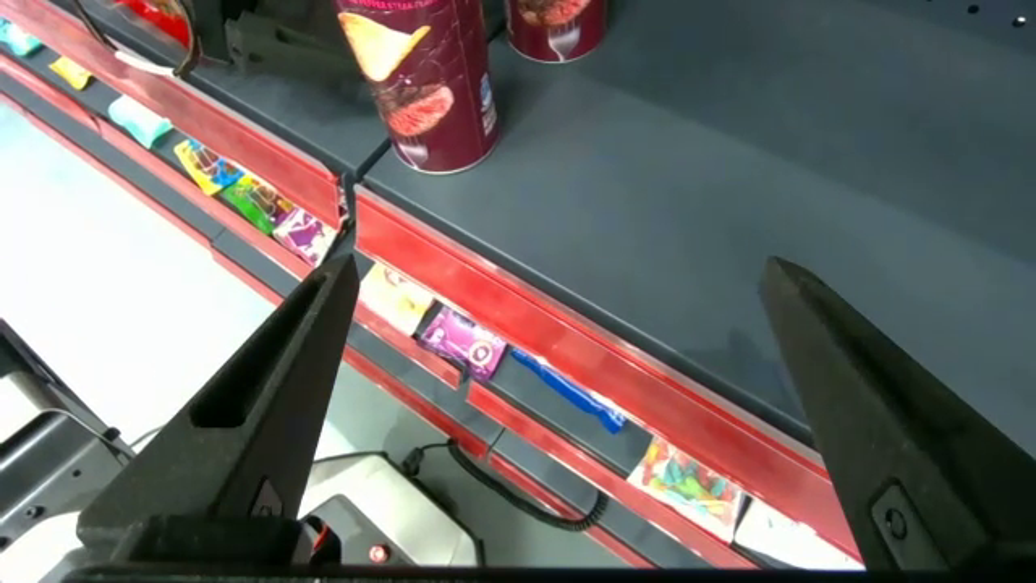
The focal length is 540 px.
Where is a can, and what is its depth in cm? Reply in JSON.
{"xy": [415, 38], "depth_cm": 22.5}
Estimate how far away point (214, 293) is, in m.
1.313
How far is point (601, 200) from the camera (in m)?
0.299
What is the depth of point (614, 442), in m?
0.637
